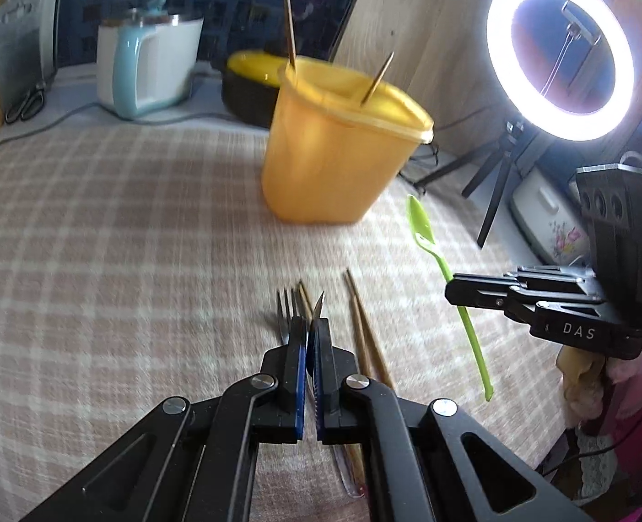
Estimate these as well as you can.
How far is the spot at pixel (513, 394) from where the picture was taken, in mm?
Its depth is about 261 millimeters.

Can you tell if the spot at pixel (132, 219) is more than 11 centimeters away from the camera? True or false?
true

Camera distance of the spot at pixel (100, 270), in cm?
Estimated at 18.0 centimeters.

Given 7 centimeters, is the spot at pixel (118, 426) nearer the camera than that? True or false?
false

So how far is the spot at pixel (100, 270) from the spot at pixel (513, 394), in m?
About 0.457 meters.

